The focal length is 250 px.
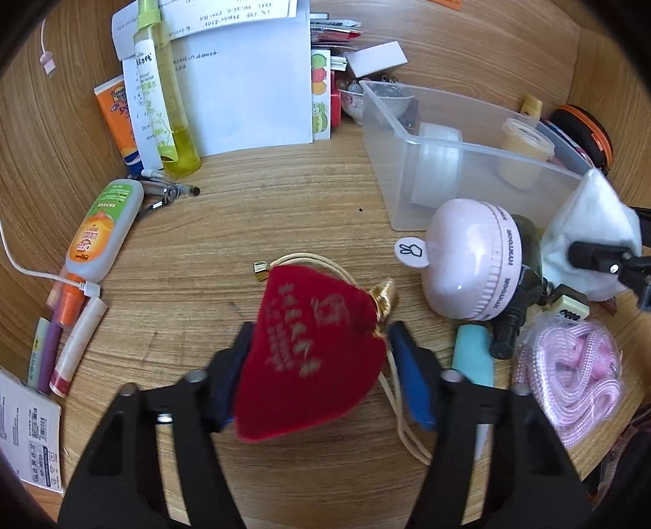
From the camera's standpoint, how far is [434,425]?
0.061 m

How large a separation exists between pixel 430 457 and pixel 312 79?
12.45 inches

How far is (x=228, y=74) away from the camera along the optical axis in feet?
0.612

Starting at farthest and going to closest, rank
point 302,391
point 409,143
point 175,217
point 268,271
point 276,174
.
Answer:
1. point 276,174
2. point 175,217
3. point 268,271
4. point 409,143
5. point 302,391

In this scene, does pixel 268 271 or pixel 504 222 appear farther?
pixel 268 271

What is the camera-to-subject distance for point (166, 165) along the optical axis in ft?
0.702

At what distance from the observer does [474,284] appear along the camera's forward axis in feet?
0.298

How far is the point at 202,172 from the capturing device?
0.752 ft

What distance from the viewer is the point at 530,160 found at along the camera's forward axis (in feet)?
0.369

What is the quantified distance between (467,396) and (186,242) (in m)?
0.192

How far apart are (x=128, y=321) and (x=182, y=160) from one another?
0.175m

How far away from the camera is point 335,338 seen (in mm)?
92

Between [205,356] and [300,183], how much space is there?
0.158 meters

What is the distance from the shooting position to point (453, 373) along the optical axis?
0.074 metres

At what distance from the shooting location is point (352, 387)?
0.093 metres

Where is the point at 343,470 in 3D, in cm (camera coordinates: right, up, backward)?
(0.8, -9.2, -8.4)

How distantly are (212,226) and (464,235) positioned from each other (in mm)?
168

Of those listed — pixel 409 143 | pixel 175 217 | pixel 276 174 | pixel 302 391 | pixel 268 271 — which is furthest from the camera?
pixel 276 174

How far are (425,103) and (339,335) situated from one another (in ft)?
0.871

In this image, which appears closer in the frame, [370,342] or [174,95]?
[370,342]

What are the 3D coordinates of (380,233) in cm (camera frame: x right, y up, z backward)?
(3.9, 2.1, -17.2)

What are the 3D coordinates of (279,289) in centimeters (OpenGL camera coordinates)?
(-1.7, -0.9, -9.1)

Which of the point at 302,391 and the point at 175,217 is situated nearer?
the point at 302,391
